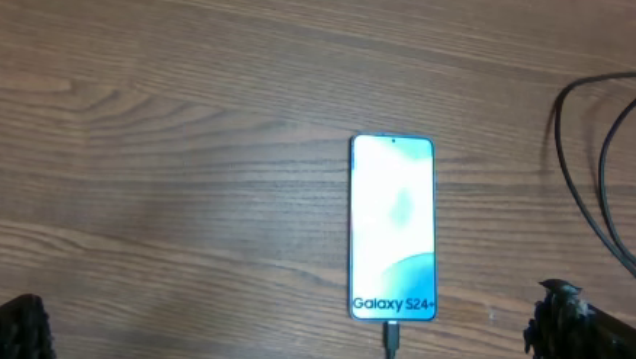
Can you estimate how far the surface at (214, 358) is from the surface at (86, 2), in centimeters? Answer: Around 32.0 centimeters.
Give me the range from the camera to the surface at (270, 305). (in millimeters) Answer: Around 392 millimeters.
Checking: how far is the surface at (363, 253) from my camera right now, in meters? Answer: Around 0.406 meters.
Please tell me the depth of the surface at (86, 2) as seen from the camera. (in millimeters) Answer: Around 387 millimeters.
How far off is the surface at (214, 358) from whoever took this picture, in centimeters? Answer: Around 37.9 centimeters.
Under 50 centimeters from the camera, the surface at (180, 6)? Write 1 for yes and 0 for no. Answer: 1
